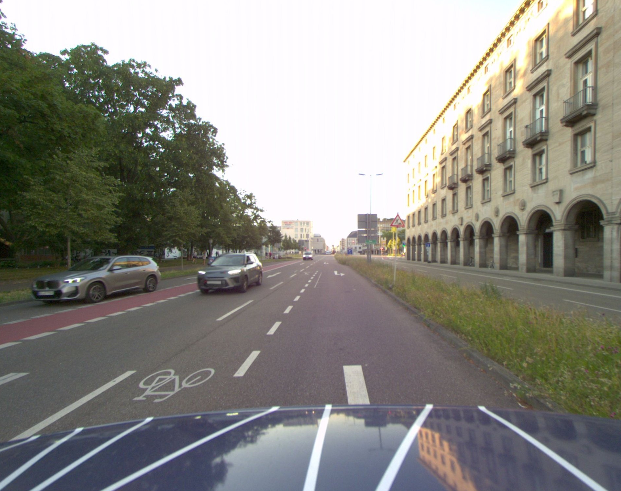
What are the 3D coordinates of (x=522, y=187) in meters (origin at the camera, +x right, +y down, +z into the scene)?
(16.36, -4.45, 22.09)

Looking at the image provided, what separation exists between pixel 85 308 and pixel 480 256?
3054 centimetres

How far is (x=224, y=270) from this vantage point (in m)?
12.1

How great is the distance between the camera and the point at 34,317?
8.94 m

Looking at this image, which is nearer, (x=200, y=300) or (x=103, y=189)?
(x=200, y=300)

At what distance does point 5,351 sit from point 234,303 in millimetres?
5477

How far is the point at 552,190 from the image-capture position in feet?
62.3

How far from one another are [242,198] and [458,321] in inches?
2445

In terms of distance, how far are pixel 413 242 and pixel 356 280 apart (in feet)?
136

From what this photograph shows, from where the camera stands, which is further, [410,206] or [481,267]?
[410,206]

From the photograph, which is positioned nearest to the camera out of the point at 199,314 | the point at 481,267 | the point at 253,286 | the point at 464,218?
the point at 199,314

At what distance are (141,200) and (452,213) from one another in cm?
3268

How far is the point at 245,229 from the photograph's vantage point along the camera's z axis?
44886mm

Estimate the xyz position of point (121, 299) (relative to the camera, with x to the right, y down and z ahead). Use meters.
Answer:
(-7.42, 2.15, 12.20)

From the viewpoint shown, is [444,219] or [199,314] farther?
[444,219]

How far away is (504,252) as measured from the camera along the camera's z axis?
25.0 m

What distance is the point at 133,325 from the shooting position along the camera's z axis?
7.44 metres

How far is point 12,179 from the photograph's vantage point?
1390 centimetres

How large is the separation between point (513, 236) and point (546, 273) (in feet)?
28.2

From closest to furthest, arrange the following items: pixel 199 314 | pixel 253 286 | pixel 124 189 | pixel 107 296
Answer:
pixel 199 314
pixel 107 296
pixel 253 286
pixel 124 189

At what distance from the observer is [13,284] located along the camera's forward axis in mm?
16405

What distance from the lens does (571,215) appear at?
17.6 m

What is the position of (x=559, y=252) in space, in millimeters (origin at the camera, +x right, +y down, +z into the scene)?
(16104, 473, 18230)
